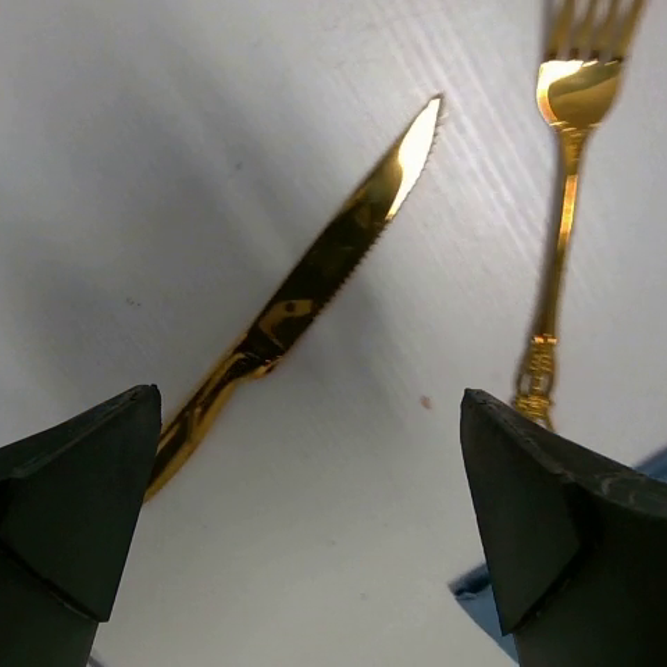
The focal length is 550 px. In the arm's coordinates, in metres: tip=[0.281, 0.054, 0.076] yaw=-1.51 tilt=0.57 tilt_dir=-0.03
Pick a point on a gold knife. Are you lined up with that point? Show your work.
Gold knife: pixel (314, 281)
Spot straight below the gripper: (305, 330)
Error right in the image ≈ 0.004 m
Error up in the image ≈ 0.020 m
Image right, in the arm's axes = (cos(yaw), sin(yaw)) = (cos(-1.51), sin(-1.51)) = (0.061, -0.998)
Image up, in the arm's axes = (-sin(yaw), cos(yaw)) = (0.998, 0.061)
Move = error right × image right + error up × image up = 0.004 × (0.061, -0.998) + 0.020 × (0.998, 0.061) = (0.020, -0.003) m
Target = tip + move = (0.281, 0.054) + (0.020, -0.003) = (0.301, 0.051) m
Length of the move = √(0.020² + (-0.003)²) = 0.02022 m
Lined up (within 0.02 m)? 0.02022 ≥ 0.02, so no
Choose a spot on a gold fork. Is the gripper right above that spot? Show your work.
Gold fork: pixel (580, 72)
Spot straight below the gripper: (305, 330)
Error right in the image ≈ 0.092 m
Error up in the image ≈ 0.091 m
Image right, in the arm's axes = (cos(yaw), sin(yaw)) = (cos(-1.51), sin(-1.51)) = (0.061, -0.998)
Image up, in the arm's axes = (-sin(yaw), cos(yaw)) = (0.998, 0.061)
Move = error right × image right + error up × image up = 0.092 × (0.061, -0.998) + 0.091 × (0.998, 0.061) = (0.096, -0.086) m
Target = tip + move = (0.281, 0.054) + (0.096, -0.086) = (0.377, -0.032) m
Length of the move = √(0.096² + (-0.086)²) = 0.129 m
Lined up (within 0.02 m)? 0.129 ≥ 0.02, so no
